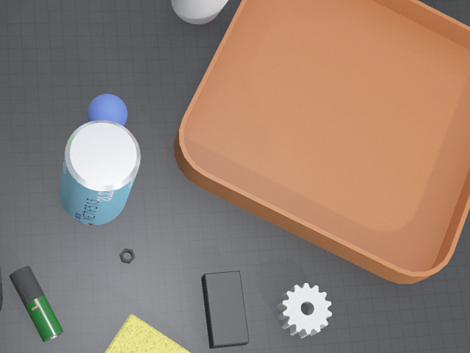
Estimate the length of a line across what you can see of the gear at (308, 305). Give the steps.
Real span ≈ 5.3 cm
Edges: (284, 328), (324, 292)
Span in the image = √((324 − 284)² + (328 − 292)²) = 54 px
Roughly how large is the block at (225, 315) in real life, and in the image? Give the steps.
Real span ≈ 7.2 cm
Edges: (220, 272), (229, 347)
Span in the image = √((229 − 220)² + (347 − 272)²) = 76 px
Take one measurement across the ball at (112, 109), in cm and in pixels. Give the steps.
Real span ≈ 3.7 cm
Edges: (88, 106), (126, 111)
Span in the image = √((126 − 88)² + (111 − 106)²) = 38 px
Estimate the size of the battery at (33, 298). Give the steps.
Real span ≈ 7.2 cm
Edges: (18, 269), (54, 337)
Span in the image = √((54 − 18)² + (337 − 269)²) = 77 px
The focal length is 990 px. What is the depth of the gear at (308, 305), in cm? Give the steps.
Depth = focal length × real span / span in the image = 990 × 5.3 / 54 = 97.2 cm
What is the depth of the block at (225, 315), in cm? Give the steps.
Depth = focal length × real span / span in the image = 990 × 7.2 / 76 = 93.8 cm
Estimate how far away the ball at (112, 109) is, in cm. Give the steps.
Depth = focal length × real span / span in the image = 990 × 3.7 / 38 = 96.4 cm
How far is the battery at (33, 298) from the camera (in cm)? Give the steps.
Depth = focal length × real span / span in the image = 990 × 7.2 / 77 = 92.6 cm
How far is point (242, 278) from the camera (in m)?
0.983
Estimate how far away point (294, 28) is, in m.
1.078
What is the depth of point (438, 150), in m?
1.069
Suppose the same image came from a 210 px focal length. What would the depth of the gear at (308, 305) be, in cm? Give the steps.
Depth = focal length × real span / span in the image = 210 × 5.3 / 54 = 20.6 cm
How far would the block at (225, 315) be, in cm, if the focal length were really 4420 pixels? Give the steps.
Depth = focal length × real span / span in the image = 4420 × 7.2 / 76 = 418.7 cm
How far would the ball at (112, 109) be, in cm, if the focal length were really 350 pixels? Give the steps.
Depth = focal length × real span / span in the image = 350 × 3.7 / 38 = 34.1 cm
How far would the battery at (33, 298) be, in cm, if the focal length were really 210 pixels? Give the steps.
Depth = focal length × real span / span in the image = 210 × 7.2 / 77 = 19.6 cm
